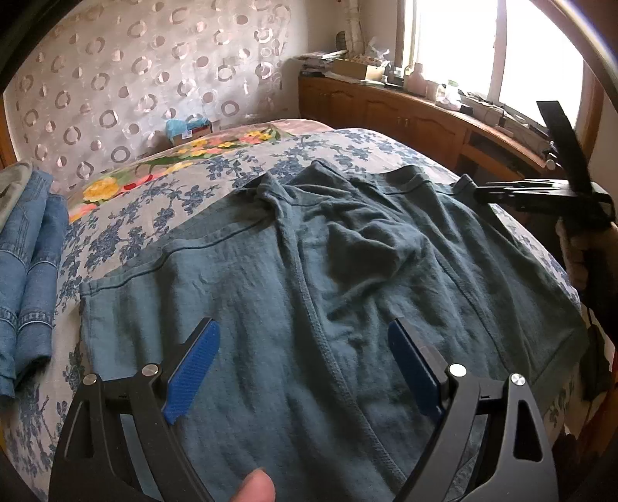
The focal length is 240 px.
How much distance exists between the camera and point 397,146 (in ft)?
1.092

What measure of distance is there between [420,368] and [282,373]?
0.073 meters

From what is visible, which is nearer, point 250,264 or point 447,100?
point 250,264

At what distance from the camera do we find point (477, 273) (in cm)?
15.7

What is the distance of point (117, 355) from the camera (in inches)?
4.51

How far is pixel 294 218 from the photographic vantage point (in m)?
0.191

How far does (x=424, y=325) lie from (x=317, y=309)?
0.222 ft

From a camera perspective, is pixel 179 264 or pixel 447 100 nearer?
pixel 179 264

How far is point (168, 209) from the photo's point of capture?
0.708ft

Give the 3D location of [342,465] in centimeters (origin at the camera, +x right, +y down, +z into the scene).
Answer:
(1.9, 9.8, 8.3)

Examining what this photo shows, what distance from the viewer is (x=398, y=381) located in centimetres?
11.2

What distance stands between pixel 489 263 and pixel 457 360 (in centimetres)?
10.4

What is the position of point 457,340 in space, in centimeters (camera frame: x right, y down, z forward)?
(9.8, 5.0, 12.2)

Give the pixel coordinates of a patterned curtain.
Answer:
(135, 77)

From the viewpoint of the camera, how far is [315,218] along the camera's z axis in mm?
191

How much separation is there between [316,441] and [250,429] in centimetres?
3.3

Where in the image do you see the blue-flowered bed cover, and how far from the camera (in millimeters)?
[193, 185], 244 millimeters

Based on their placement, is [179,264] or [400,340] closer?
[400,340]

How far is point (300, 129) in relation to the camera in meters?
1.106
